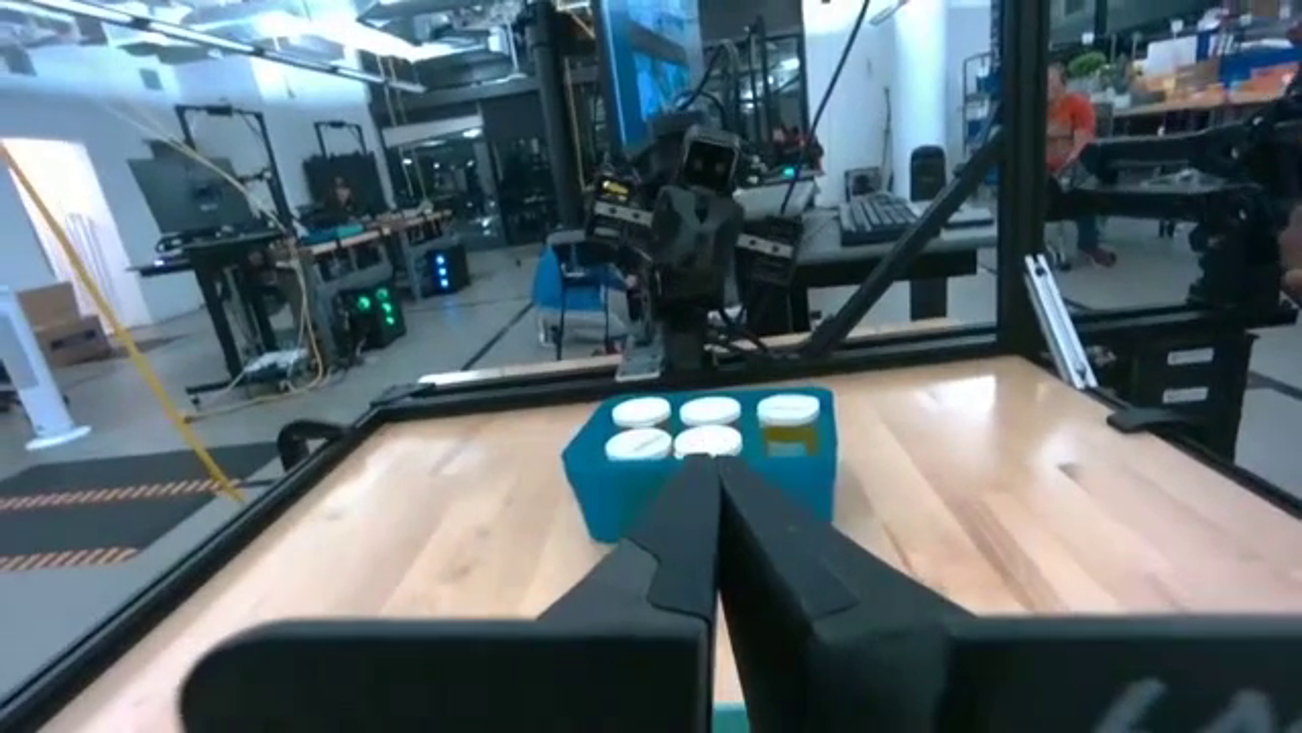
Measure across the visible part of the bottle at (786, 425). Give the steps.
Physical span ≈ 3.9 cm
Opposite edges: (759, 425), (816, 425)
Span in pixels = 816 - 759 = 57 px
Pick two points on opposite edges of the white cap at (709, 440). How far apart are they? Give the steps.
Physical span ≈ 4.4 cm
Opposite edges: (673, 442), (741, 439)
Span in pixels = sqrt((741 - 673)^2 + (442 - 439)^2) = 68 px
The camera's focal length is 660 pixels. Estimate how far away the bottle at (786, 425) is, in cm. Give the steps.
Depth = focal length * physical span / span in pixels = 660 * 3.9 / 57 = 45.2 cm
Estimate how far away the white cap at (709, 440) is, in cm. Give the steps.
Depth = focal length * physical span / span in pixels = 660 * 4.4 / 68 = 42.7 cm
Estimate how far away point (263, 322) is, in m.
4.166
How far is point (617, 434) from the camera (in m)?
0.465
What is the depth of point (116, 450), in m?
3.437
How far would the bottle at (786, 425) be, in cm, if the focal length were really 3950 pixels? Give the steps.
Depth = focal length * physical span / span in pixels = 3950 * 3.9 / 57 = 270.3 cm
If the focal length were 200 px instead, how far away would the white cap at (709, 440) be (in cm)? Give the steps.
Depth = focal length * physical span / span in pixels = 200 * 4.4 / 68 = 12.9 cm
